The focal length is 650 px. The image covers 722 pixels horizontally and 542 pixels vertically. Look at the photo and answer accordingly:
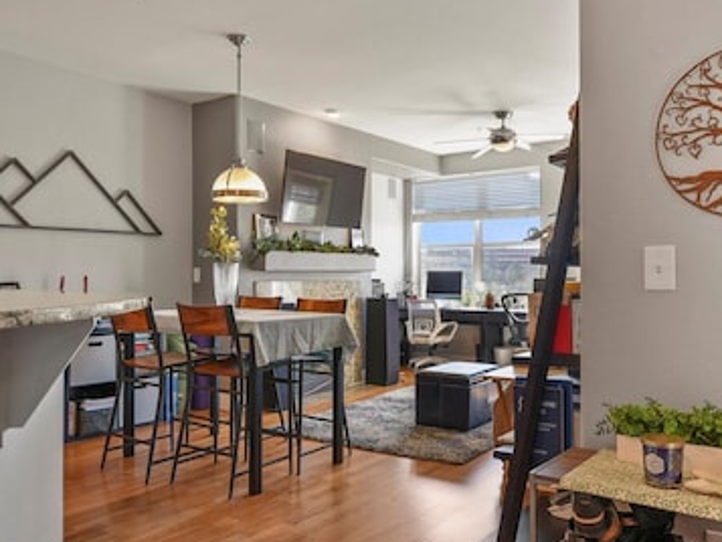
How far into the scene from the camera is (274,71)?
15.6 feet

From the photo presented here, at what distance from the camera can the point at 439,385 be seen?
459 cm

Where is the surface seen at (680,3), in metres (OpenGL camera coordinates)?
(0.90, 0.75, -1.79)

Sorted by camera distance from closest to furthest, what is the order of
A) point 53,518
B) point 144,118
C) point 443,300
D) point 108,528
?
point 53,518 < point 108,528 < point 144,118 < point 443,300

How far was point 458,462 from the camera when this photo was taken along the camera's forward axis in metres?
3.81

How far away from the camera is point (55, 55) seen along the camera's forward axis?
448cm

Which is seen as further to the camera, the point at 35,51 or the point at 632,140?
the point at 35,51

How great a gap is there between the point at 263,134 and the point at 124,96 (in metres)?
1.12

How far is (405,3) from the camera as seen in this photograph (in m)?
3.49

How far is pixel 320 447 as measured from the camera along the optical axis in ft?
13.1

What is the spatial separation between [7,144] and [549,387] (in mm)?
3801

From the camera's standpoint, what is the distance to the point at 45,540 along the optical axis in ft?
7.41

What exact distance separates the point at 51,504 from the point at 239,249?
10.7 ft

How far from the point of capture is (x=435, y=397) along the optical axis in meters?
4.62

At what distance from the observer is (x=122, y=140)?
17.1ft

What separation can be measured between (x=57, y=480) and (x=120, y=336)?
155 centimetres

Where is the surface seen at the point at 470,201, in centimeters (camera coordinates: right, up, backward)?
(136, 86, -801)

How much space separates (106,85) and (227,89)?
2.91ft

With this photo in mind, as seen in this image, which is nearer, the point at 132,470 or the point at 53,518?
the point at 53,518

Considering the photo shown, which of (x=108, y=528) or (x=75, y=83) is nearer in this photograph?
(x=108, y=528)

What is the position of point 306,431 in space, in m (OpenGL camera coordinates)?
(-0.37, -1.11, -4.57)

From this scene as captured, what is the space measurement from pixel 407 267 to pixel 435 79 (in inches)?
145

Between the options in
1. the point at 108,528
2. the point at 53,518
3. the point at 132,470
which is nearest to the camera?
the point at 53,518
